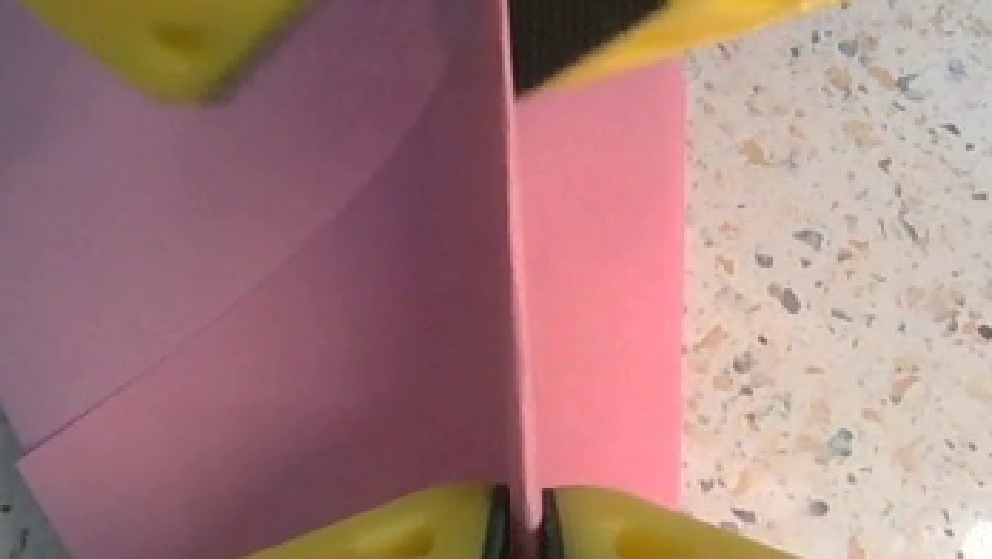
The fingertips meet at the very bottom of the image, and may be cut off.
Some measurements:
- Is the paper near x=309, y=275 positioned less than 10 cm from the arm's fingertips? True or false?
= true
